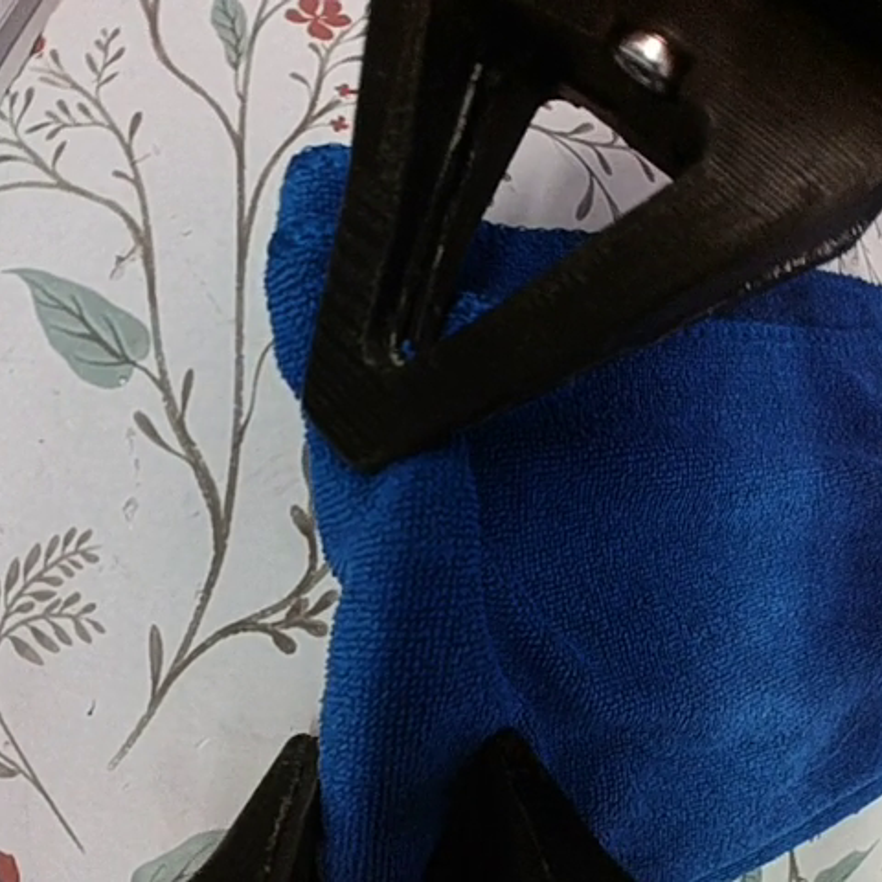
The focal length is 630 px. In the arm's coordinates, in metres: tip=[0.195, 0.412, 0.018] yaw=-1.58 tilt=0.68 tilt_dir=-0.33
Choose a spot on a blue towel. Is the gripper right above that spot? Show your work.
Blue towel: at (693, 570)
Where the gripper would land: (404, 756)
Gap right in the picture ≈ 0.061 m
Gap up in the picture ≈ 0.028 m
Picture right, in the arm's axes = (cos(yaw), sin(yaw)) = (cos(-1.58), sin(-1.58)) = (-0.009, -1.000)
Picture up, in the arm's axes = (-sin(yaw), cos(yaw)) = (1.000, -0.009)
Move = gap right · picture right + gap up · picture up = 0.061 · (-0.009, -1.000) + 0.028 · (1.000, -0.009) = (0.027, -0.061) m
New position = tip + move = (0.195, 0.412) + (0.027, -0.061) = (0.222, 0.351) m
Distance to move = √(0.027² + (-0.061)²) = 0.067 m
Lined up (within 0.02 m)? 0.067 ≥ 0.02, so no
